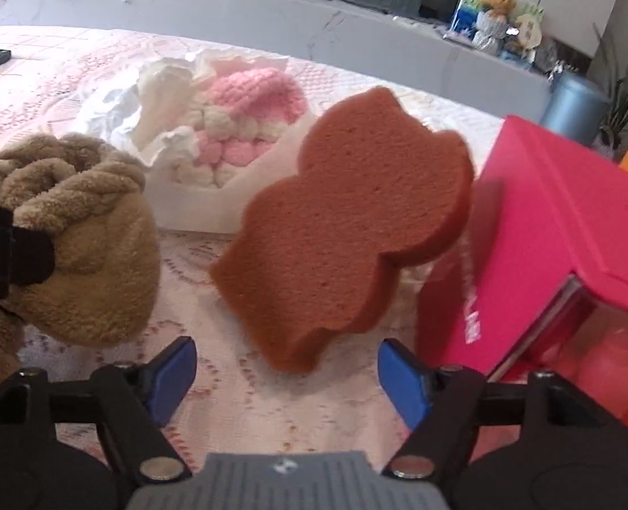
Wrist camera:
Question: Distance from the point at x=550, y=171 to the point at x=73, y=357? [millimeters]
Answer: around 211 millimetres

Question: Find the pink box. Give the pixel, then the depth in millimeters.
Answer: x=596, y=224, 114 millimetres

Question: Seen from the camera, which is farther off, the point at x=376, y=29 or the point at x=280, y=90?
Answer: the point at x=376, y=29

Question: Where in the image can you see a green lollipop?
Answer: can't see any green lollipop

